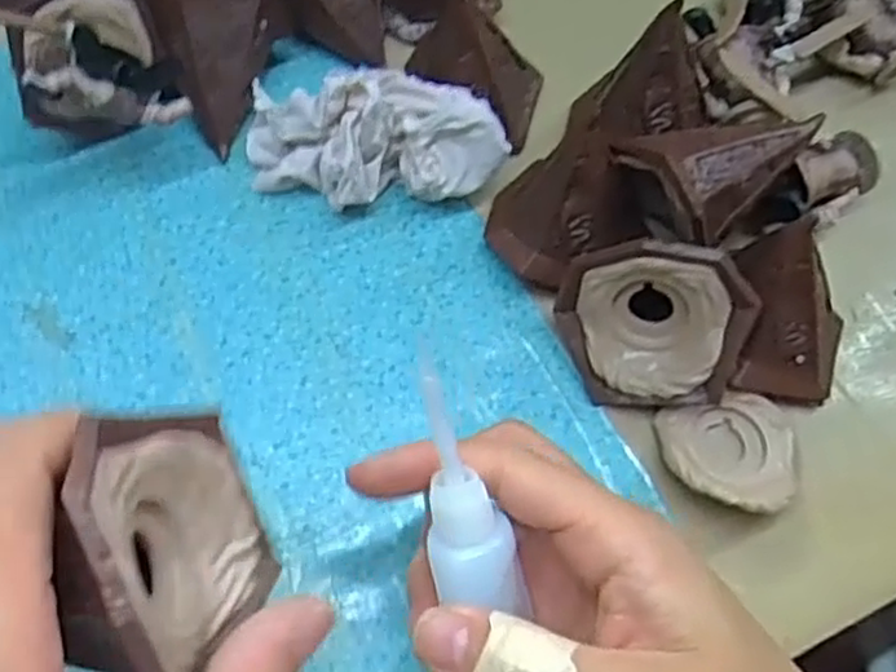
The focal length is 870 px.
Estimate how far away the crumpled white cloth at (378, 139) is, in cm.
35.6
